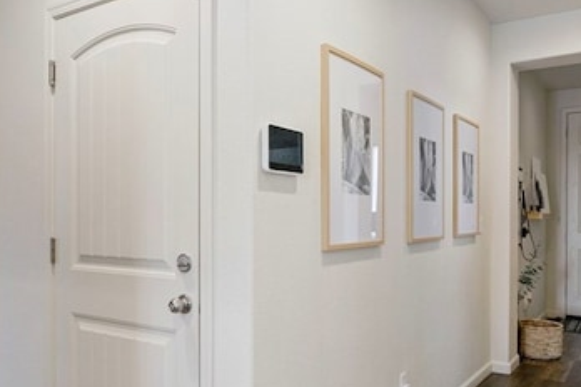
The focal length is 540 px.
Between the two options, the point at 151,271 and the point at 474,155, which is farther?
the point at 474,155

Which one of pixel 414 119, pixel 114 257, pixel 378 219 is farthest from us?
pixel 414 119

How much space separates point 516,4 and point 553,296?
3.91 metres

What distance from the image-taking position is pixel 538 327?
453cm

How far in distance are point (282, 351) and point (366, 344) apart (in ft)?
2.17

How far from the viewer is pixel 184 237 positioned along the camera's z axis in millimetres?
1812

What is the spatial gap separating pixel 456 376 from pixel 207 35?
267 centimetres

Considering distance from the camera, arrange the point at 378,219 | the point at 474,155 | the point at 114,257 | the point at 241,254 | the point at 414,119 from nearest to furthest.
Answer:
the point at 241,254 → the point at 114,257 → the point at 378,219 → the point at 414,119 → the point at 474,155

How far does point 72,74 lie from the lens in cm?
221

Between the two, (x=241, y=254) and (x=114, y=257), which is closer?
(x=241, y=254)

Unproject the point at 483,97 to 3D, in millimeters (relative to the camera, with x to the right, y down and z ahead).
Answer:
(1410, -689, 4075)

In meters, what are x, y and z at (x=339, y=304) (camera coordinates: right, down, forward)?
(0.19, 0.44, 2.12)

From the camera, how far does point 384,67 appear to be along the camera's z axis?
8.47 ft

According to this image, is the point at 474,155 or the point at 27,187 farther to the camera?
the point at 474,155

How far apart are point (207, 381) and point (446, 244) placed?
1996mm

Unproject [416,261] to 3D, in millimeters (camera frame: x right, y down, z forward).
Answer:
(666, 363, 2855)

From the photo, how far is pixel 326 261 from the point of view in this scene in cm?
205

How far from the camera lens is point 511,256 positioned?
4.25m

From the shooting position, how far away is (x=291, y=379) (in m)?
1.80

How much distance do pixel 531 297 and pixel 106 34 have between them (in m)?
5.04

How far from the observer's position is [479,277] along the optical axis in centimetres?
388

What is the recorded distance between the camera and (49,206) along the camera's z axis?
7.36 feet

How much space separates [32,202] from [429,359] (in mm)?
2201
